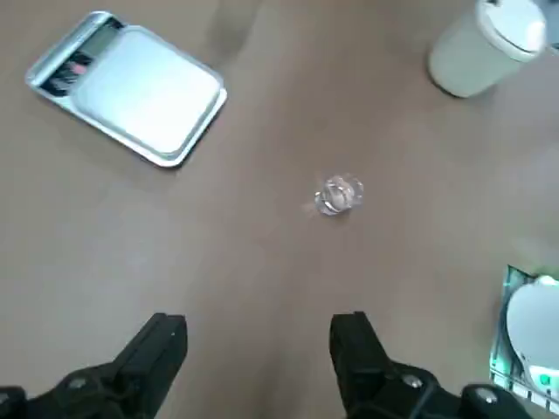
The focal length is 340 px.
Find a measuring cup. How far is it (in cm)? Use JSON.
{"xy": [338, 194], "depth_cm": 48.9}
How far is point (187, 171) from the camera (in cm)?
45.3
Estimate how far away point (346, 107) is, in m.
0.565
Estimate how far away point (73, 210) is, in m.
0.398
